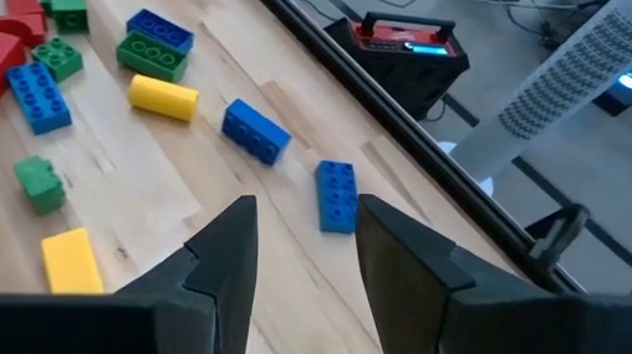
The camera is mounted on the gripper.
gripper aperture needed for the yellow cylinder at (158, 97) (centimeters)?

Best guess: 2.9 centimeters.

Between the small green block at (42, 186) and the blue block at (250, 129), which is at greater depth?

the blue block

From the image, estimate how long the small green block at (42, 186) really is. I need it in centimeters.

4.3 centimeters end to end.

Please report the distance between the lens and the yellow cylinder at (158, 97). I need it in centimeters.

Roughly 37.4 centimeters from the viewpoint.

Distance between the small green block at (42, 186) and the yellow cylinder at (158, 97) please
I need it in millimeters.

Around 127 millimeters, point to point.

